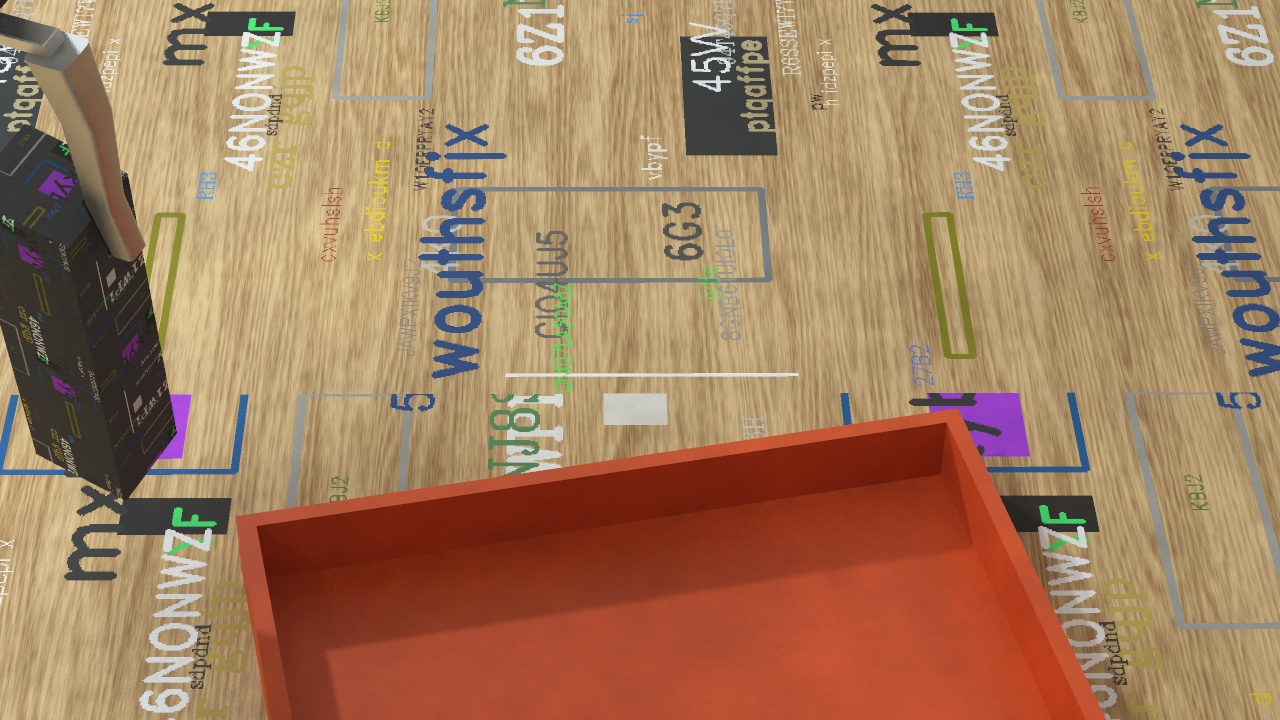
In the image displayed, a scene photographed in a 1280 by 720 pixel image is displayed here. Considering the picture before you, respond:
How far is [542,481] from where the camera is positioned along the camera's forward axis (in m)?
1.17

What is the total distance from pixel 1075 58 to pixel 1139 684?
0.44 meters

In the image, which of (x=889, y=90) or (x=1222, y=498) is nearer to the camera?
(x=1222, y=498)

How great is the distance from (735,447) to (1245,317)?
279 millimetres

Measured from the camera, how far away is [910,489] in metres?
1.22

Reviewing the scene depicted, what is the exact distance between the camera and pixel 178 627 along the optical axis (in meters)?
1.15

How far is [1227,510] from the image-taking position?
3.980 ft

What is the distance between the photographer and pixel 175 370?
1.27 meters

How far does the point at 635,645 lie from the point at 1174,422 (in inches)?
11.08

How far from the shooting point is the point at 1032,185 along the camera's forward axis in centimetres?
138.6

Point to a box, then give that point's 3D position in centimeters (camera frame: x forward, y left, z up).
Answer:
(77, 324), at (99.5, 20.1, 1.3)

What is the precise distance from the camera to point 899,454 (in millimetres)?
1209

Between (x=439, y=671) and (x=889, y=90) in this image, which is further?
(x=889, y=90)

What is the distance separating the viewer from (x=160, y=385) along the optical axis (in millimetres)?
1082

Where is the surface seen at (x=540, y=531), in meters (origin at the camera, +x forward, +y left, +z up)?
(1.189, 0.042, -0.073)

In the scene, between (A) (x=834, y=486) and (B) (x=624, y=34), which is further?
(B) (x=624, y=34)

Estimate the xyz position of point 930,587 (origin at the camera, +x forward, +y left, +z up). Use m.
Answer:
(1.171, -0.122, -0.095)

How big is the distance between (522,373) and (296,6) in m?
0.32
